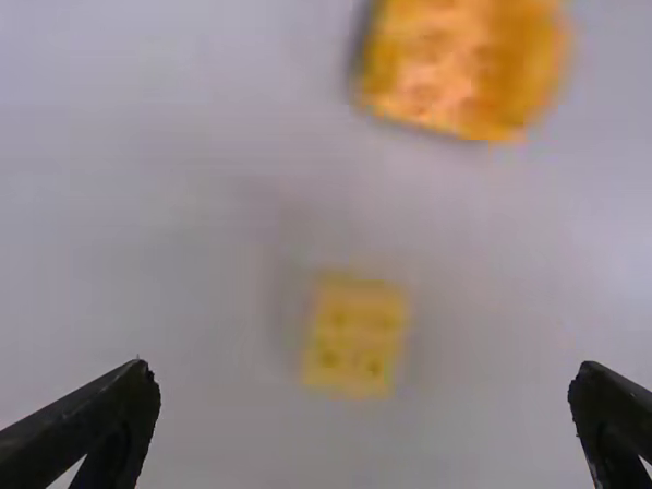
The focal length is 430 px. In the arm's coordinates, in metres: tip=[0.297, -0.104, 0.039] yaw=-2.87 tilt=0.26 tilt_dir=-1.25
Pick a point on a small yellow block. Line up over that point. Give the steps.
Small yellow block: pixel (357, 337)
Where the gripper would land: (362, 297)
Offset right in the image ~ -0.002 m
Offset up in the image ~ -0.016 m
Image right, in the arm's axes = (cos(yaw), sin(yaw)) = (cos(-2.87), sin(-2.87)) = (-0.963, -0.268)
Image up, in the arm's axes = (-sin(yaw), cos(yaw)) = (0.268, -0.963)
Move = offset right * image right + offset up * image up = -0.002 * (-0.963, -0.268) + (-0.016) * (0.268, -0.963) = (-0.002, 0.016) m
Goal = tip + move = (0.297, -0.104) + (-0.002, 0.016) = (0.295, -0.088) m
Length of the move = sqrt((-0.002)**2 + 0.016**2) = 0.016 m
Lined up to begin with (within 0.02 m)? 0.016 < 0.02, so yes
